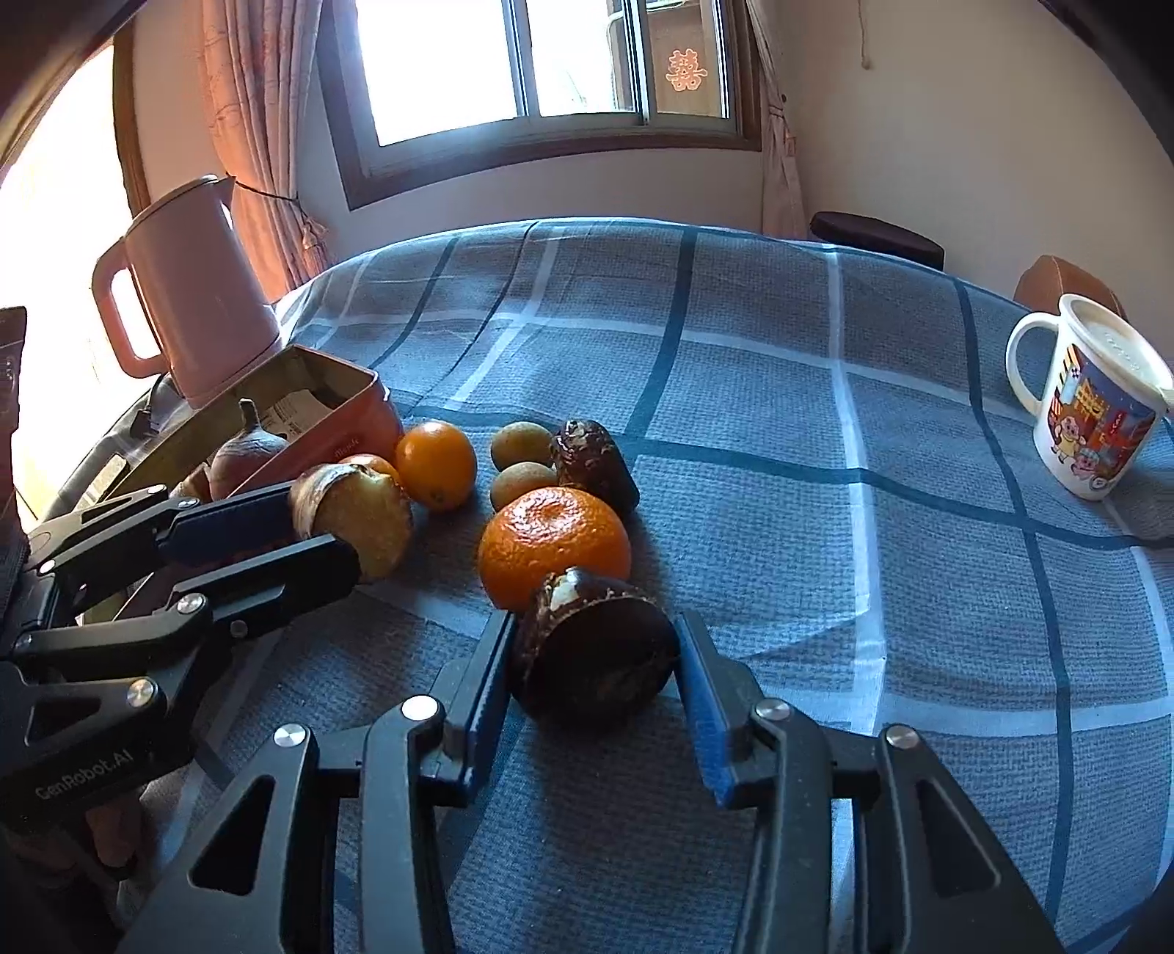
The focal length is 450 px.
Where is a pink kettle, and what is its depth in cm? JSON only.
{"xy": [230, 343], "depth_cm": 31.8}
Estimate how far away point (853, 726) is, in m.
0.10
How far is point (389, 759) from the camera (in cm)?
6.1
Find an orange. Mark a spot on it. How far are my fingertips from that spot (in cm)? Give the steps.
Where the fingertips would meet: pixel (595, 629), depth: about 12.9 cm
Orange: pixel (556, 528), depth: about 12.8 cm
Ahead = object depth - fingertip depth = 12.8 - 12.9 = -0.1 cm
Right of the fingertips: about -1.1 cm
Down from the fingertips: about -3.0 cm
Distance = sqrt(ahead^2 + right^2 + down^2) = sqrt((-0.1)^2 + (-1.1)^2 + (-3.0)^2) = 3.2 cm
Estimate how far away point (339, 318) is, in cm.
35.5
